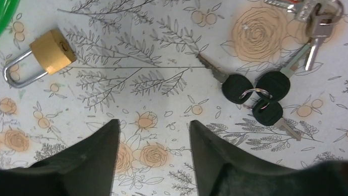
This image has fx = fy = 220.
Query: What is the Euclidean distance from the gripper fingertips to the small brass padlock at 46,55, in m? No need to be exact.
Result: roughly 0.11 meters
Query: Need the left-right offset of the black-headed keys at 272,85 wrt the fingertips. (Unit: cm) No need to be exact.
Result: right by 9 centimeters
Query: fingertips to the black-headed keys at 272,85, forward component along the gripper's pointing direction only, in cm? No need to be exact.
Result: roughly 3 centimeters
